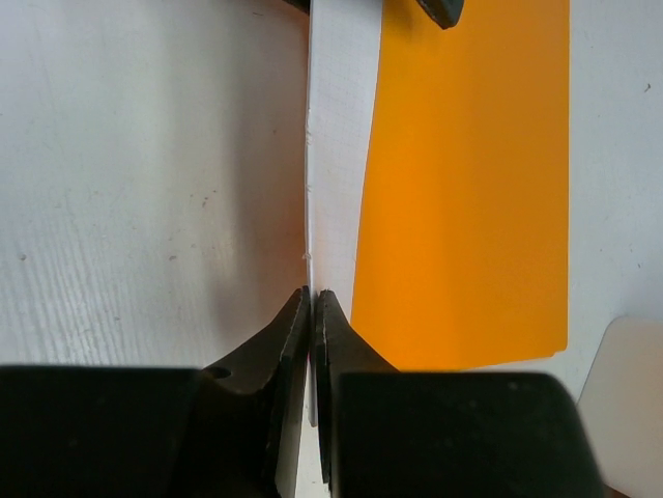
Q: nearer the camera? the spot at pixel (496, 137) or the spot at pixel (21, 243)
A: spot at pixel (21, 243)
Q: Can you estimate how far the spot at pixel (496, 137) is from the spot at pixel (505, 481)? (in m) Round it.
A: 0.28
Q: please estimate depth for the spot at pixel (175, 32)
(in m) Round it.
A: 0.21
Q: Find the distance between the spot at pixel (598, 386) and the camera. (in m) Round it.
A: 0.30
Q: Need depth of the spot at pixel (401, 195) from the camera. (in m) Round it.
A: 0.24
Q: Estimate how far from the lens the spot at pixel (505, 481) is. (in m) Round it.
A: 0.03
